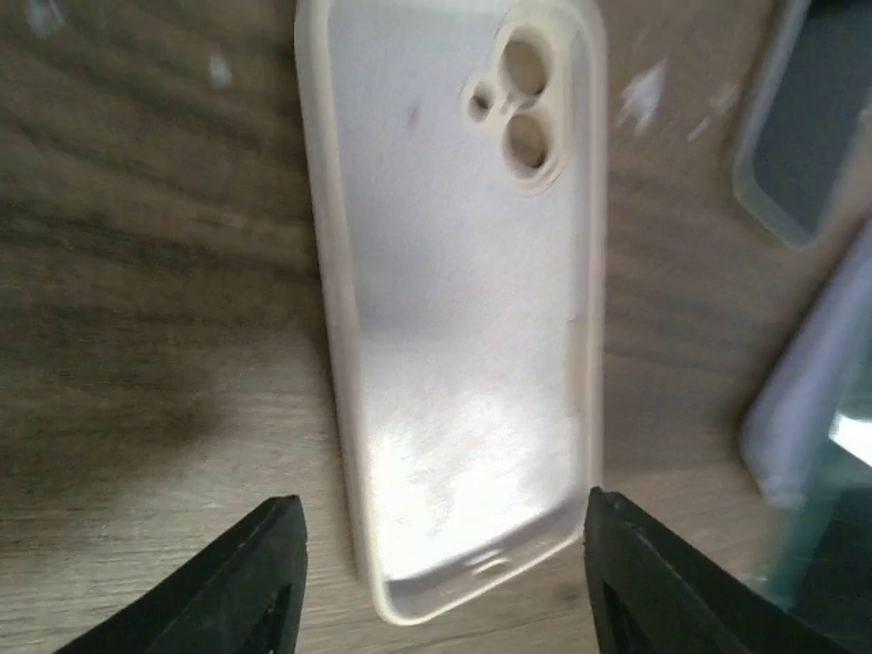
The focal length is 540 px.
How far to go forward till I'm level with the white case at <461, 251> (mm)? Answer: 60 millimetres
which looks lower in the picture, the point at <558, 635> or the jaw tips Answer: the point at <558, 635>
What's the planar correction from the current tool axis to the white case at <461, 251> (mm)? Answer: 4 millimetres to the right, 33 millimetres up
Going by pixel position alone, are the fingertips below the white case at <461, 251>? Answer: yes
